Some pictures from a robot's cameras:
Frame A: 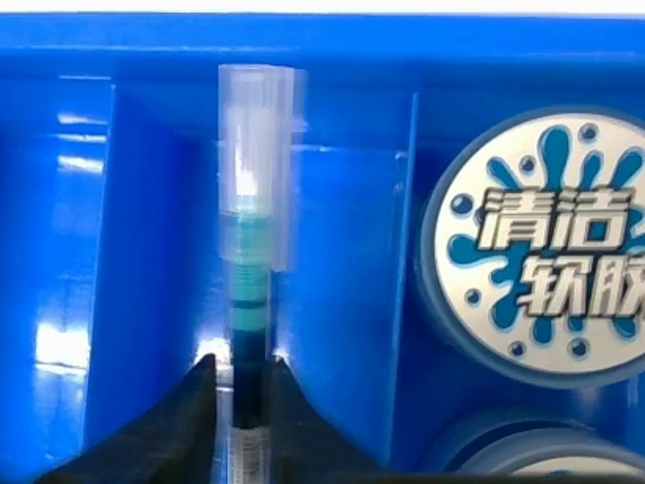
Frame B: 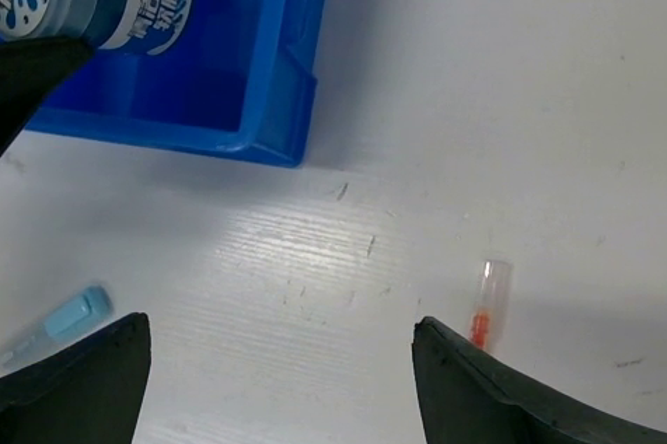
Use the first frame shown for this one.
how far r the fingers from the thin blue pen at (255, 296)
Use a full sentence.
The distance from the fingertips to the thin blue pen at (255, 296) is 1.0 inches.
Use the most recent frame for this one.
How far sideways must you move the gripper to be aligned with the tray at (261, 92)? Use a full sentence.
The off-center distance of the tray at (261, 92) from the gripper centerline is 0.5 inches left.
